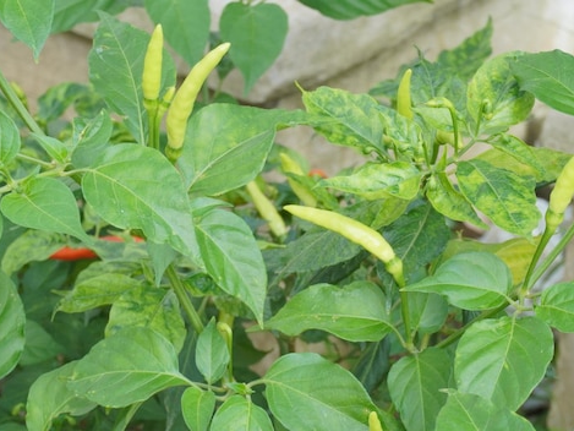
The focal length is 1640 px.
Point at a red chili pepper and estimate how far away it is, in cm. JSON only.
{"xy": [85, 251], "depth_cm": 79.7}
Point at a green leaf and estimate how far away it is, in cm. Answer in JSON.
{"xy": [124, 71], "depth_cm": 59.9}
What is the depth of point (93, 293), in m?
0.641
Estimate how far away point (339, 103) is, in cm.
60.0
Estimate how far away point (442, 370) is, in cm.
57.6
